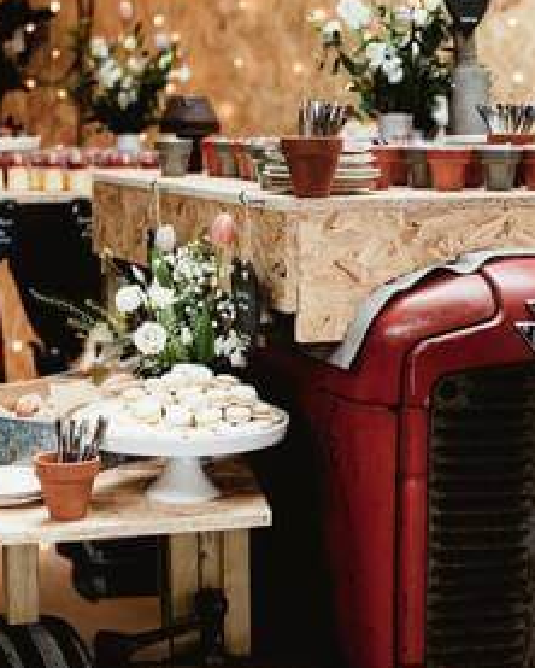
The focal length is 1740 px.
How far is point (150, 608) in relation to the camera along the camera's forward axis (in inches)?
216

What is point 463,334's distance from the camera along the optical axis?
2924 mm

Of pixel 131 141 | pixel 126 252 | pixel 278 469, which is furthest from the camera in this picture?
pixel 131 141

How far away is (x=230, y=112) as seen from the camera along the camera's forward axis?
6.40m

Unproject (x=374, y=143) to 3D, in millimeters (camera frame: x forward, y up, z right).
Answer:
(3828, 417, 236)

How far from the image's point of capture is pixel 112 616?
5362 millimetres

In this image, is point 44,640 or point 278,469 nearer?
point 44,640

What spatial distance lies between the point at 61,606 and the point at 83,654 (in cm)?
258

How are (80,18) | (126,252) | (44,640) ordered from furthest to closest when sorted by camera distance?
1. (80,18)
2. (126,252)
3. (44,640)

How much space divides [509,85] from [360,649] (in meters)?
3.02

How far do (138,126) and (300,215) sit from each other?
2.96 metres

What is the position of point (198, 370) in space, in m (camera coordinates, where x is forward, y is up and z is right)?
(3.17, -0.07, -0.12)

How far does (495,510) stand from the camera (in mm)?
3004

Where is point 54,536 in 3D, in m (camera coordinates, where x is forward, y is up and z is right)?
(2.79, -0.32, -0.34)

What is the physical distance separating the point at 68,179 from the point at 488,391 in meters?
2.54

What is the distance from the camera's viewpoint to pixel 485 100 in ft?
13.7

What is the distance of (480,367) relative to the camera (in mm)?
2943

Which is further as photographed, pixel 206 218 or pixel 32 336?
pixel 32 336

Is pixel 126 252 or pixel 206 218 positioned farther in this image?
pixel 126 252

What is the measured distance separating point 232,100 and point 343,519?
3.51 metres

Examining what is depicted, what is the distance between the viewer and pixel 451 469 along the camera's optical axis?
2966 mm

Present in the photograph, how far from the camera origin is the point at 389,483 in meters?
2.96

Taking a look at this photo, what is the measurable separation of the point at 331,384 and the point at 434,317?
29 cm
